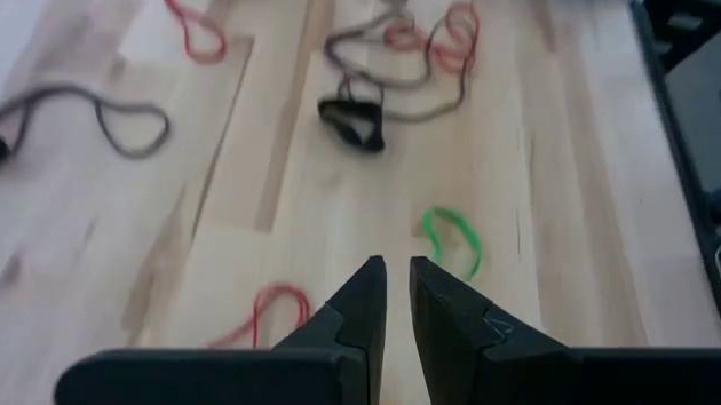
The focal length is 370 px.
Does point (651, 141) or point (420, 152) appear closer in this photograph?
point (420, 152)

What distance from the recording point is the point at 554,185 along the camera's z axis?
0.914ft

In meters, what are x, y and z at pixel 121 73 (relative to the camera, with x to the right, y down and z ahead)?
(-0.163, -0.088, 0.254)

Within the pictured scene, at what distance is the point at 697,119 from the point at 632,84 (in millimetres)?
71

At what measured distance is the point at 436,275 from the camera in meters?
0.091

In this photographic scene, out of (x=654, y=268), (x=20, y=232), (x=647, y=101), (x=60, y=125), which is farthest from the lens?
(x=647, y=101)

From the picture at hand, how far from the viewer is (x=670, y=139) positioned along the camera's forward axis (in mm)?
321

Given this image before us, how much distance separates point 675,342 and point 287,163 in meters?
0.286

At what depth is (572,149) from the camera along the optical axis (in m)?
0.297

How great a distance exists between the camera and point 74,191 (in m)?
0.216

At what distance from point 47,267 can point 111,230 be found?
0.034m

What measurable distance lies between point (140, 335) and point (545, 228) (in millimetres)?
261

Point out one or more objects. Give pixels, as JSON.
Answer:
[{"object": "red band", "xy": [270, 310]}]

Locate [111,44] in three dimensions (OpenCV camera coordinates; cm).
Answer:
(-17.6, -11.2, 26.3)

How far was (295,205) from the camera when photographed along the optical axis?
0.237 meters

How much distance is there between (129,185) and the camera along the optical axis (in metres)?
0.224

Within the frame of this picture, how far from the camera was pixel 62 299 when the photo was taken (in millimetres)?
193

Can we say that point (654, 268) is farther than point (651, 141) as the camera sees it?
No
